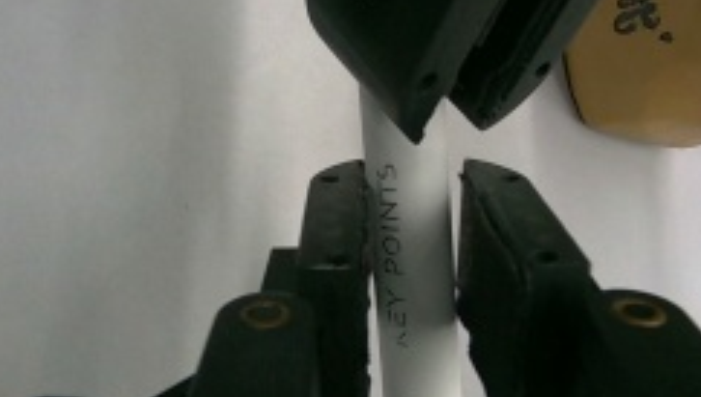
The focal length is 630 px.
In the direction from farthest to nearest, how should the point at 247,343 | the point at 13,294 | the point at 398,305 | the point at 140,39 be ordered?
1. the point at 140,39
2. the point at 13,294
3. the point at 398,305
4. the point at 247,343

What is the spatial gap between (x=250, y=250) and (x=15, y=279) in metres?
0.047

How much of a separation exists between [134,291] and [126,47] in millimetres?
52

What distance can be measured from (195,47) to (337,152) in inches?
1.68

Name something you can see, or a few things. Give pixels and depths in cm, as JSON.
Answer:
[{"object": "pen", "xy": [409, 305], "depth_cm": 8.9}]

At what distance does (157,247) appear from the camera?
0.434 feet

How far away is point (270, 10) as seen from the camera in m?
0.156

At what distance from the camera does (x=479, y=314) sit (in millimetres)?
85

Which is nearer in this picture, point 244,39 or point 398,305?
point 398,305

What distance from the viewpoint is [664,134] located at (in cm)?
20.0

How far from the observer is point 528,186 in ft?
0.288

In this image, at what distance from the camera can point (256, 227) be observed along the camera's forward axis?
0.145 m

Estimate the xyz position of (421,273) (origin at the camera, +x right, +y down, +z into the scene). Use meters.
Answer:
(0.010, 0.010, 0.089)

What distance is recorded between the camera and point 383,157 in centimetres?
8.6

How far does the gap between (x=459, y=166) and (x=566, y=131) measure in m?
0.050

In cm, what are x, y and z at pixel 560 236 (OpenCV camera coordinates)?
(2.6, 0.5, 7.6)

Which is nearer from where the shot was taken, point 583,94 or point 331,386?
point 331,386

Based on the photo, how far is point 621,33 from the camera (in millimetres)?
186
